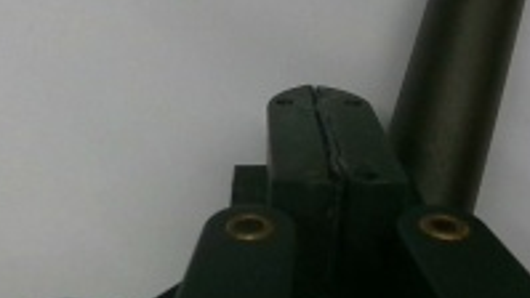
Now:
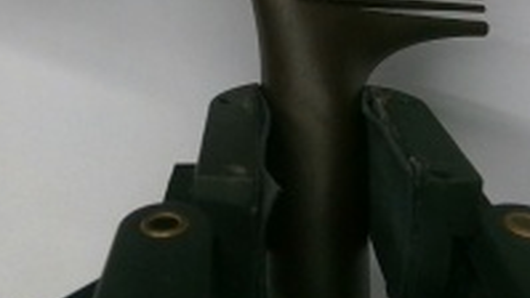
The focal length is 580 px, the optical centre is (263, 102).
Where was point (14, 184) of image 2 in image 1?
out of view
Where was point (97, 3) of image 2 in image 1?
out of view
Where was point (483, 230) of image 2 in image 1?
on the gripper
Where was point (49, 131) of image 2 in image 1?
out of view
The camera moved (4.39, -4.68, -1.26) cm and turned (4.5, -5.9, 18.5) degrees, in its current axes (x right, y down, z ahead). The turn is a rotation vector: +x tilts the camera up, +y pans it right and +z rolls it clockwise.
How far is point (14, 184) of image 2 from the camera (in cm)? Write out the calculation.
Same point in image 1: out of view, so can't triangulate
Depth ≈ 15.3 cm
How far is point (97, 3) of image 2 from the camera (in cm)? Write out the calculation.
Same point in image 1: out of view, so can't triangulate
Depth ≈ 16.5 cm
